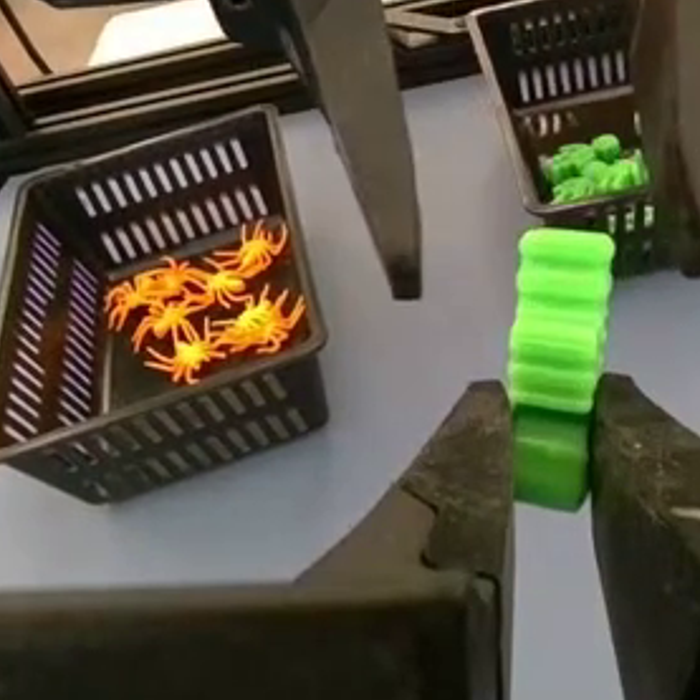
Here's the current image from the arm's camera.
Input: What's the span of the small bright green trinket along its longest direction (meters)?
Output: I'd put the small bright green trinket at 0.03 m.
